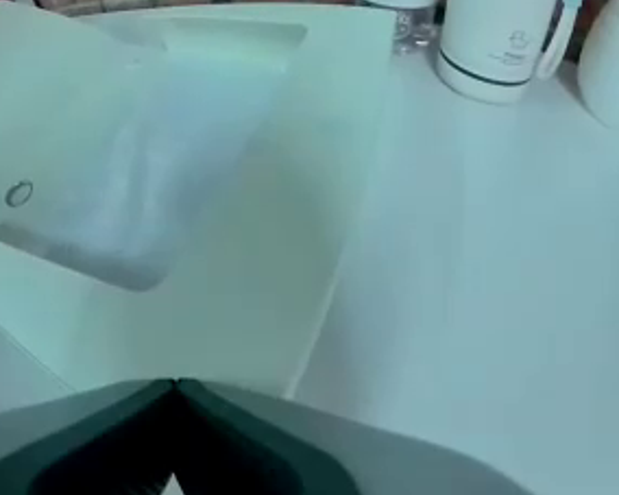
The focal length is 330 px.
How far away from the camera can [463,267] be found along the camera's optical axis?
0.659 feet

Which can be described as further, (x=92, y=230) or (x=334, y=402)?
(x=92, y=230)

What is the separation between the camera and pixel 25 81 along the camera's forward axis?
0.241m

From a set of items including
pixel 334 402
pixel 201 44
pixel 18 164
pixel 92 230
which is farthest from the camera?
pixel 201 44

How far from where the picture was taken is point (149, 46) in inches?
12.20

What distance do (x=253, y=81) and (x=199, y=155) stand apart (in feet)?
0.310

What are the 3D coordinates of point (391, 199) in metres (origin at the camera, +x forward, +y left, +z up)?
(0.220, -0.053, 0.030)

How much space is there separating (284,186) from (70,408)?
118 mm

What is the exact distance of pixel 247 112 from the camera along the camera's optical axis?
248 millimetres

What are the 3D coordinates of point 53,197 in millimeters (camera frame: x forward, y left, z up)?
(204, 200, 39)

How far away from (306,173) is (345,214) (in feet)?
0.084

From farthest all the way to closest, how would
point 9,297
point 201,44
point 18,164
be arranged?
point 201,44, point 18,164, point 9,297

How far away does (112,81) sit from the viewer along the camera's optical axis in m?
0.278

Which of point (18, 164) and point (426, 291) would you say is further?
point (18, 164)

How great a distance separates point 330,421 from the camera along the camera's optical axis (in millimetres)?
93

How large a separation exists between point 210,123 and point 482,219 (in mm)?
204

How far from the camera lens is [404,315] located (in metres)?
0.187

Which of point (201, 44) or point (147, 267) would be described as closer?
point (147, 267)

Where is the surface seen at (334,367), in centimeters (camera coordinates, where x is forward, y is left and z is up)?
(17.3, -1.5, -6.1)

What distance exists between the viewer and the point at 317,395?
0.166 m

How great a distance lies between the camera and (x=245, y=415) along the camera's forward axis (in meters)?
0.087

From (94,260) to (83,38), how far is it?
1.015 feet

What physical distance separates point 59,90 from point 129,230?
224 mm
